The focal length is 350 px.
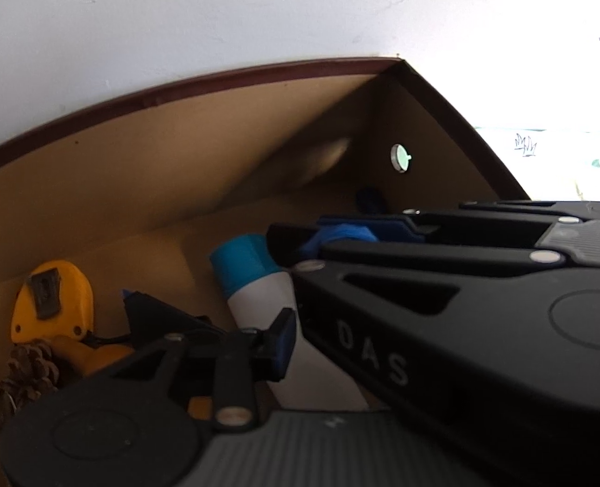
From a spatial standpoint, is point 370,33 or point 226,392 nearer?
point 226,392

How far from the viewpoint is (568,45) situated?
180 mm

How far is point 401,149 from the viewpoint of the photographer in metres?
0.198

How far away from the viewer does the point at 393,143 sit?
0.202 metres

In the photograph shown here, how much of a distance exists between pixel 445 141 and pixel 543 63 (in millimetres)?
155

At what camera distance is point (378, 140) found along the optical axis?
0.215 metres

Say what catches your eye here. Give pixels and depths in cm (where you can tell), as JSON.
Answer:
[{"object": "pine cone", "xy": [33, 368]}, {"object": "yellow tape measure", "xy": [51, 303], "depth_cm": 17.3}]

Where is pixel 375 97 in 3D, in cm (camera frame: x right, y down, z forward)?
(4.5, -9.0, 19.5)

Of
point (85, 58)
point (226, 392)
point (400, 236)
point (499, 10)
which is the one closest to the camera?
point (226, 392)

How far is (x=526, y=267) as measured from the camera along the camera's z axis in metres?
0.058

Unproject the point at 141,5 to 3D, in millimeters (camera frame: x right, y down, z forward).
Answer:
(-82, -114, 126)

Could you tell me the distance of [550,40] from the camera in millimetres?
177

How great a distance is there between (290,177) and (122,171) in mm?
114

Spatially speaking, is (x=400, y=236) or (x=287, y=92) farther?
(x=287, y=92)

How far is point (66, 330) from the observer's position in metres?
0.168

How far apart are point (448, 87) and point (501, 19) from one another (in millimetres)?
66

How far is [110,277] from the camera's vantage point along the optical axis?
0.678ft

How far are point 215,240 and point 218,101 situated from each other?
96 millimetres
